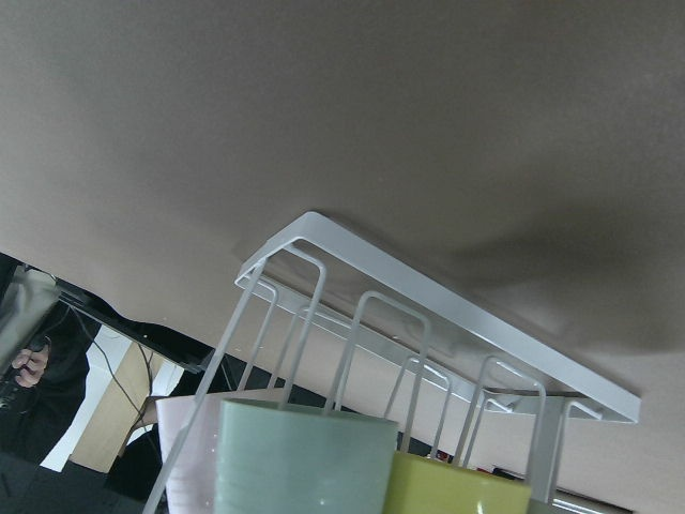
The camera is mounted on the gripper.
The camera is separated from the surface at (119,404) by 48.2 in.
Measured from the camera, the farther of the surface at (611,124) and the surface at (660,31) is the surface at (611,124).
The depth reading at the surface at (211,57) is 6.2 in.
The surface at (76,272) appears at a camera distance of 23.7 in.
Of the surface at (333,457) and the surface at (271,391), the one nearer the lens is the surface at (333,457).
